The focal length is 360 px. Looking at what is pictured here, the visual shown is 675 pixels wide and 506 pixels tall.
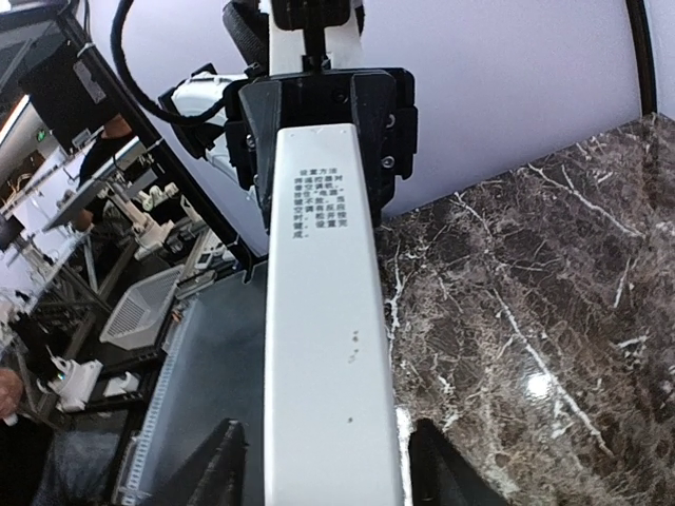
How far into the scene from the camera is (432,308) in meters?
0.502

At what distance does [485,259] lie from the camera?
513 millimetres

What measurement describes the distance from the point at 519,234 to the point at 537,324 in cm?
17.0

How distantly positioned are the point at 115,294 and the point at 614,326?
3.658m

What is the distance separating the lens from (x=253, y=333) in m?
0.658

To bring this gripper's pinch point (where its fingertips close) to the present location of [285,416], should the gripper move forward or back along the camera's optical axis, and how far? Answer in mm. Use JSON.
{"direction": "back", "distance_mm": 25}

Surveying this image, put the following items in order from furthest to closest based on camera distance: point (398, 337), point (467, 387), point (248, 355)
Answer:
point (248, 355), point (398, 337), point (467, 387)

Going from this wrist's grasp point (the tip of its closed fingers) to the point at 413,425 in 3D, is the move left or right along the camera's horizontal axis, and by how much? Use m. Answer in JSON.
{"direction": "right", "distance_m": 0.102}

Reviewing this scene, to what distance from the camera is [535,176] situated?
581 millimetres

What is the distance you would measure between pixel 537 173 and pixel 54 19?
0.967m

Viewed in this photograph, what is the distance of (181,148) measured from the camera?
67.6 cm

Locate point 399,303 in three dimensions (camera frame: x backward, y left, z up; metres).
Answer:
(-0.542, -0.110, -0.076)

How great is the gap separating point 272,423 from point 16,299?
141.36 inches

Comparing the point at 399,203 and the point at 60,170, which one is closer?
the point at 399,203

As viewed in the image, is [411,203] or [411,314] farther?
[411,203]

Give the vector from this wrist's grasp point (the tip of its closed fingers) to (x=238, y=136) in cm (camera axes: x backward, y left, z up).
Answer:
(-9.1, 4.8, 11.5)

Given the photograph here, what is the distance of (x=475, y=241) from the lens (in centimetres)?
55.1

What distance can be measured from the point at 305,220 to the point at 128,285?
3538 millimetres

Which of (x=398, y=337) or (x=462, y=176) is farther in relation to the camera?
(x=462, y=176)

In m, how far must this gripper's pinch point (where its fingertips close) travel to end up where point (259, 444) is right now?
0.443

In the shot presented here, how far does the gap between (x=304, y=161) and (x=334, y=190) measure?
0.017 metres

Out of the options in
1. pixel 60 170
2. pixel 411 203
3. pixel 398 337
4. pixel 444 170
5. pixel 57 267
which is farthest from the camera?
pixel 60 170

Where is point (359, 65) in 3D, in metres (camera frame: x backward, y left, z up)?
(-0.172, -0.017, 0.098)

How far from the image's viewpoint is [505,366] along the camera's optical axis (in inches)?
14.97

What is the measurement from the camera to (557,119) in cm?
59.4

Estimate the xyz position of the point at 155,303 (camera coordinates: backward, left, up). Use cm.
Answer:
(-114.1, 59.1, -17.0)

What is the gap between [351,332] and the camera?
0.079m
